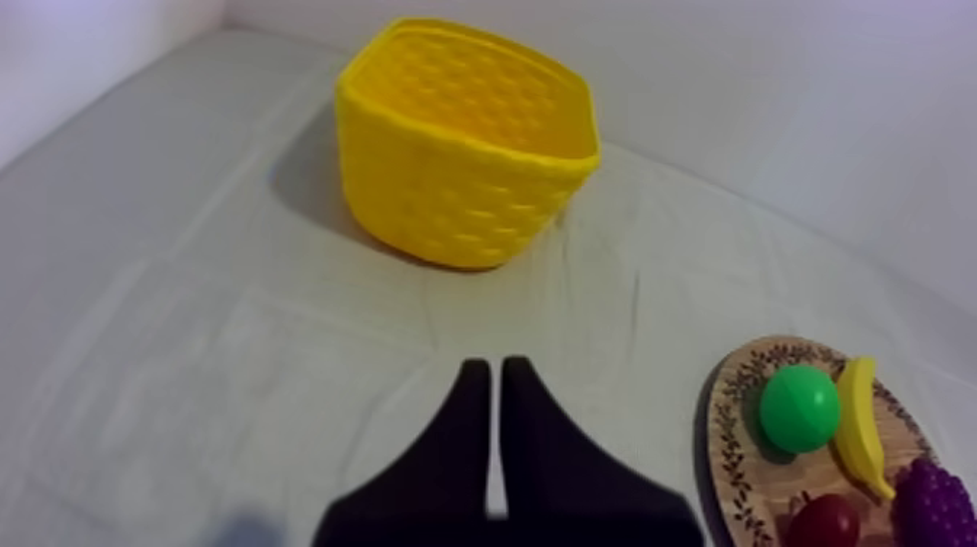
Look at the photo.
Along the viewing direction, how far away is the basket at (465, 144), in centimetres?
That's 35 centimetres.
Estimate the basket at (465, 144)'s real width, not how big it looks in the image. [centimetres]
Maybe 18 centimetres.
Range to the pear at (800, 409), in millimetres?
Around 361 millimetres.
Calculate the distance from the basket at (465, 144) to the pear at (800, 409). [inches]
I get 12 inches.
